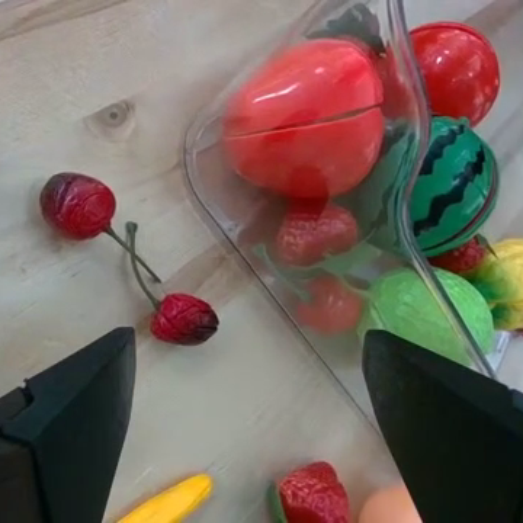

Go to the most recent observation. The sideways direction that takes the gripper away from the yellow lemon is left.
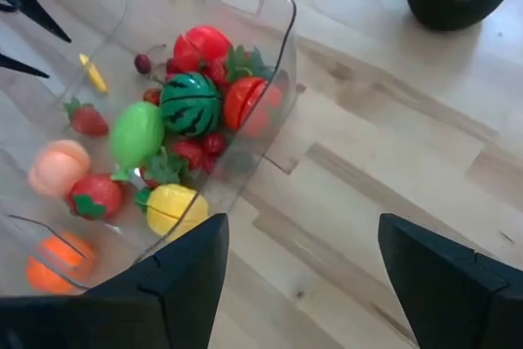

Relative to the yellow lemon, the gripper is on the right.
